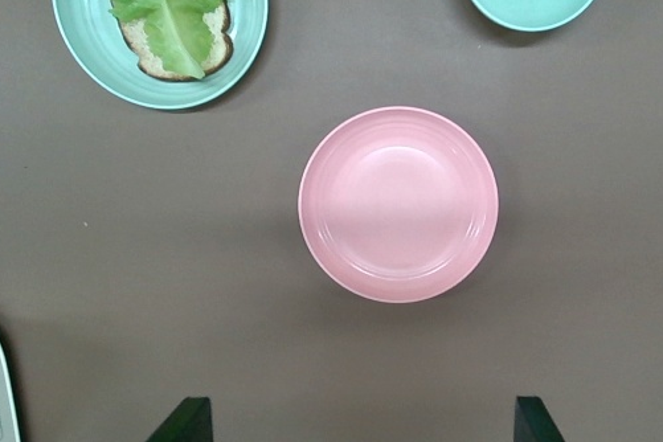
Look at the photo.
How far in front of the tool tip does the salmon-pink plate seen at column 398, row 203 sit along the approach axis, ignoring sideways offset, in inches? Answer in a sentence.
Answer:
The axial distance from the jaws to the salmon-pink plate seen at column 398, row 203 is 14.6in.
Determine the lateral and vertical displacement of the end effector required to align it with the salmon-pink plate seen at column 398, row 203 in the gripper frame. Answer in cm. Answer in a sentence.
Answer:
The in-plane displacement from the gripper axis to the salmon-pink plate seen at column 398, row 203 amounts to 1.2cm right and 4.2cm up.
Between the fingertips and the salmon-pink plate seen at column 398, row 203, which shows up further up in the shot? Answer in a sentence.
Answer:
The salmon-pink plate seen at column 398, row 203 is further up in the shot.
